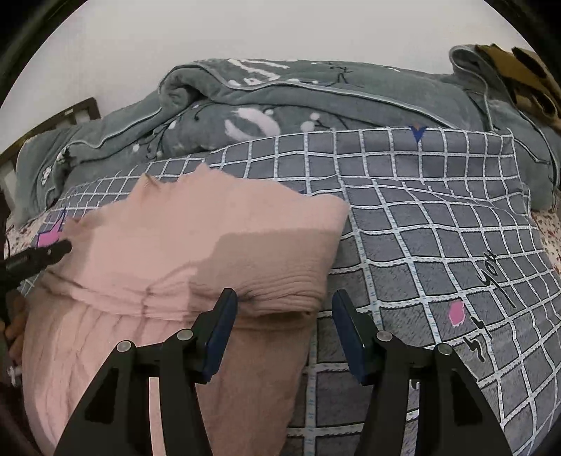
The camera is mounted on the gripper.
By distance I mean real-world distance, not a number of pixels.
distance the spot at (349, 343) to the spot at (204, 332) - 6 centimeters
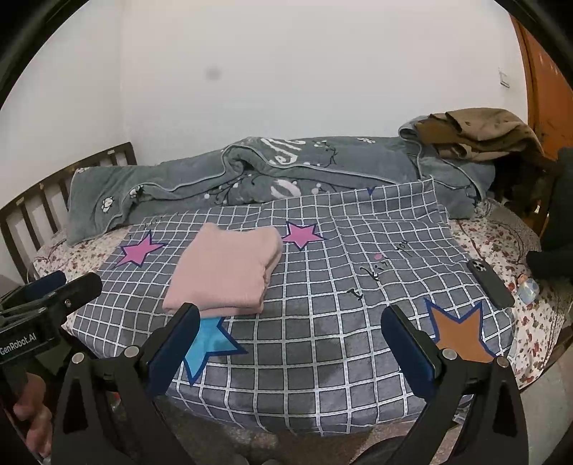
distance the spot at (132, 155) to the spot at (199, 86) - 62 centimeters
